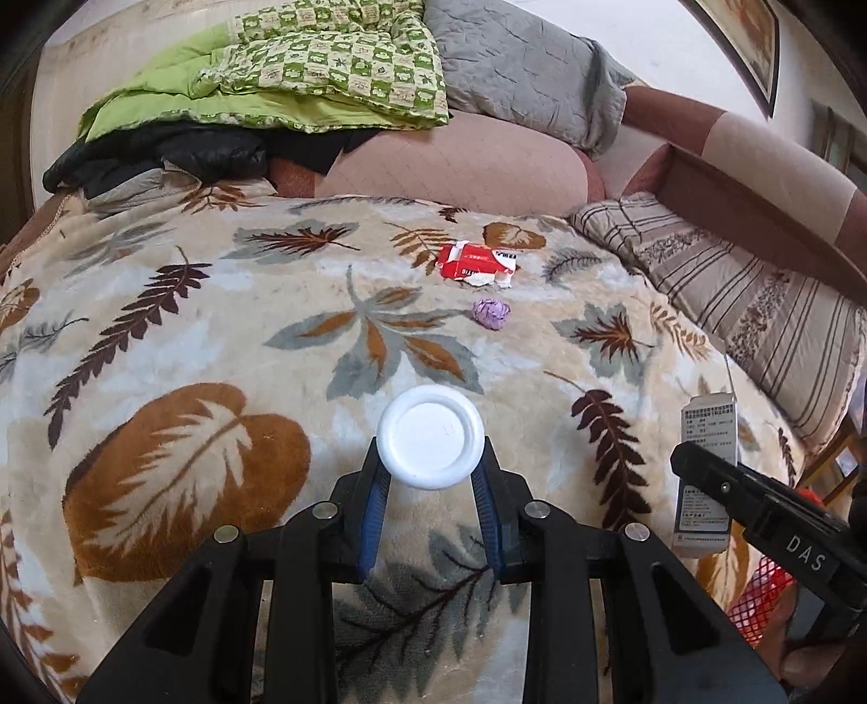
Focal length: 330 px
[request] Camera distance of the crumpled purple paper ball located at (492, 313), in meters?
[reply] Approx. 0.283 meters
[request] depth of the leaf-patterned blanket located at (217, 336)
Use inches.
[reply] Approx. 7.8 inches
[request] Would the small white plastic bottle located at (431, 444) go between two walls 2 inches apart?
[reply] Yes
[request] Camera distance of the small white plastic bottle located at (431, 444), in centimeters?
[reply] Approx. 9.8 centimeters
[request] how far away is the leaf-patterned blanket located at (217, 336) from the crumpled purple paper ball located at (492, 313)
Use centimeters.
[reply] Approx. 22.0 centimeters
